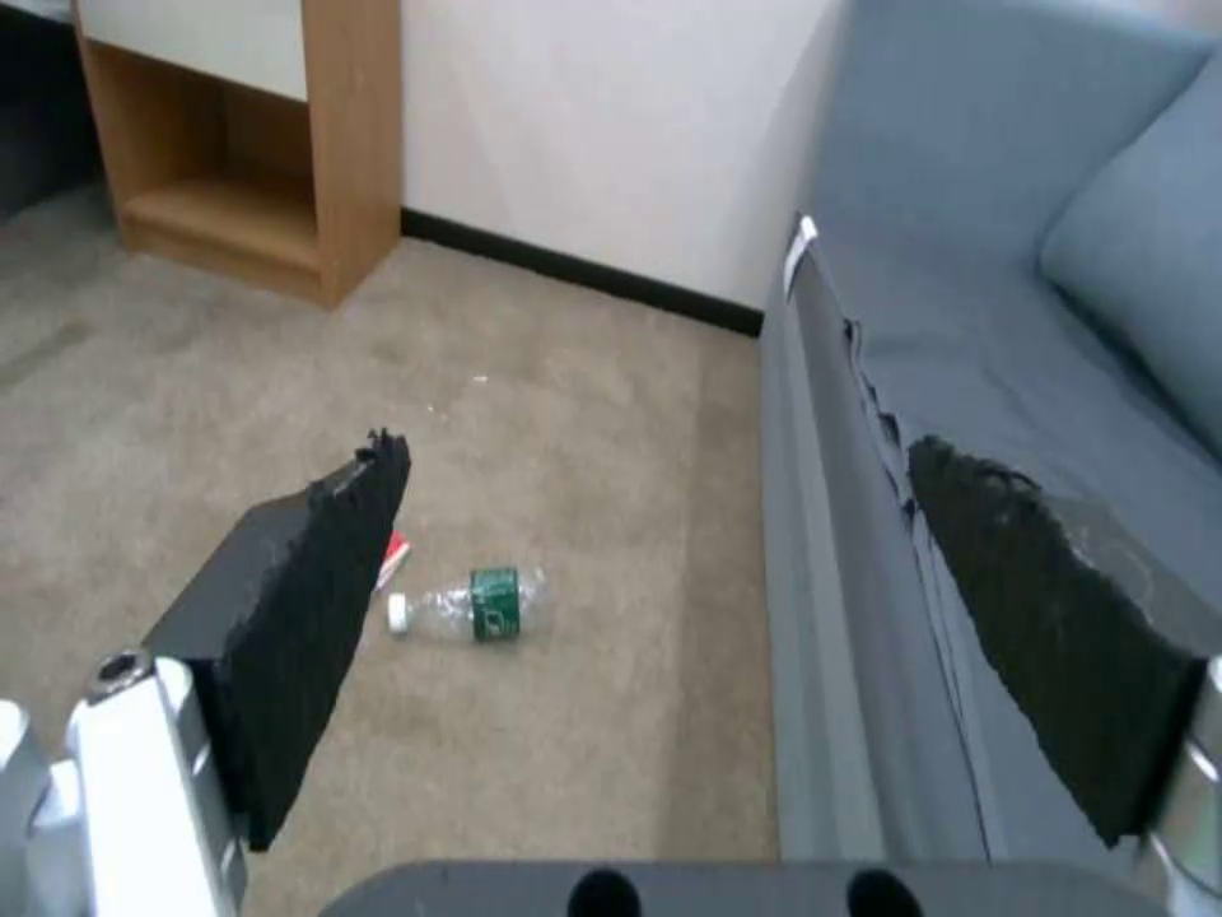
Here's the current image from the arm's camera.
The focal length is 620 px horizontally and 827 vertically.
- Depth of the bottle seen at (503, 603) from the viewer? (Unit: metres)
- Approximately 0.709m.
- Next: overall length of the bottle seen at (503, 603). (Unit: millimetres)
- It's 196mm long.
